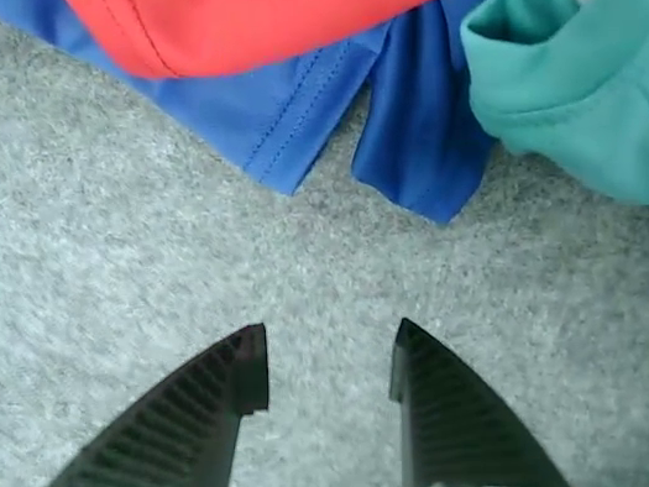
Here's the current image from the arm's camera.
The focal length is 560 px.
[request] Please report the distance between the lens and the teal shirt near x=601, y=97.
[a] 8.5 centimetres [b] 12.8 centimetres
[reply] b
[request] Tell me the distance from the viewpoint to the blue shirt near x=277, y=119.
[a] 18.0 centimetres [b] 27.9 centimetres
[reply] a
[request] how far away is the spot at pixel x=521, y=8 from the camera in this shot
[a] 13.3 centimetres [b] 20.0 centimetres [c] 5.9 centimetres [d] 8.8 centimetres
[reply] a
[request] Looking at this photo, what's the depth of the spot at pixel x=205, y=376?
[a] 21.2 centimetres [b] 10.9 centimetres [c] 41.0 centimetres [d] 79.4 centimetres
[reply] b
